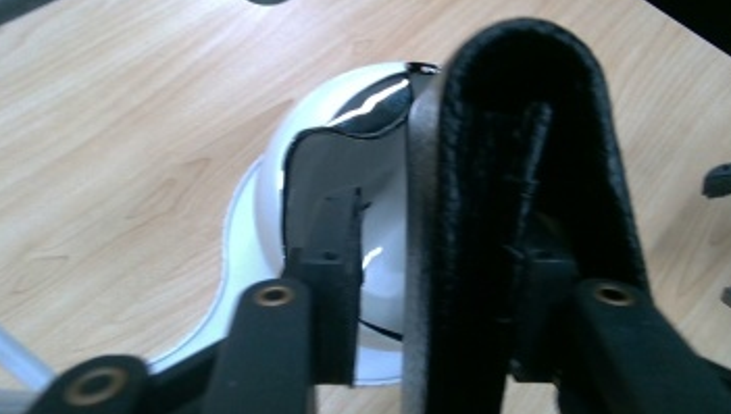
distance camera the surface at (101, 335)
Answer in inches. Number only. 9.7
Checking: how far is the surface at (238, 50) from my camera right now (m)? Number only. 0.333
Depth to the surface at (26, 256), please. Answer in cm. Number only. 26.1
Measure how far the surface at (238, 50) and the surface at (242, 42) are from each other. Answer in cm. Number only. 0.8
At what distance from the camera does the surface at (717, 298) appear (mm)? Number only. 286
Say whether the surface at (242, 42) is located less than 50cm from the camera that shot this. yes
